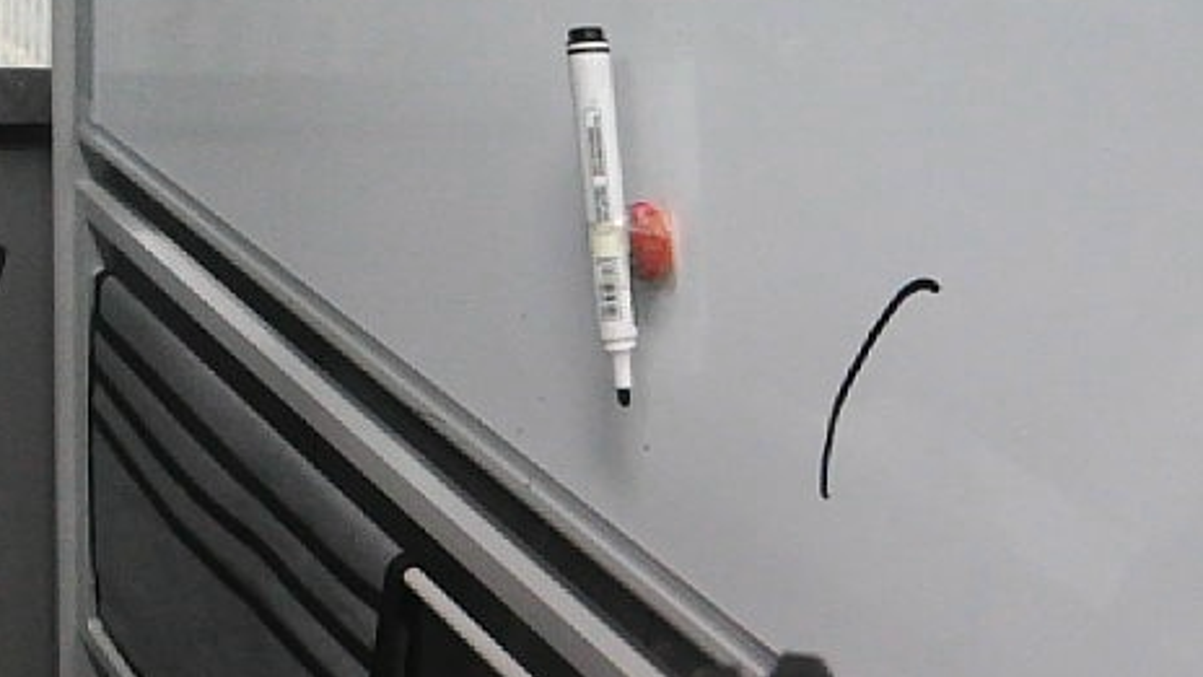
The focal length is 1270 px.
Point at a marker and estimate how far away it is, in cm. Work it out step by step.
Location: (587, 47)
Edge pixels: (585, 26), (627, 403)
Size in pixels = √((627 - 585)² + (403 - 26)²) = 379 px
Real size ≈ 13.4 cm
Distance = focal length · real size / size in pixels = 1270 · 13.4 / 379 = 44.9 cm
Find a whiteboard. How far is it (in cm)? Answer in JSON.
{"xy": [1191, 553], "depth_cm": 33.9}
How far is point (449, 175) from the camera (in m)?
0.553
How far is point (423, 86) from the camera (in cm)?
55.6
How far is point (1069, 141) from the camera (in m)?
0.346
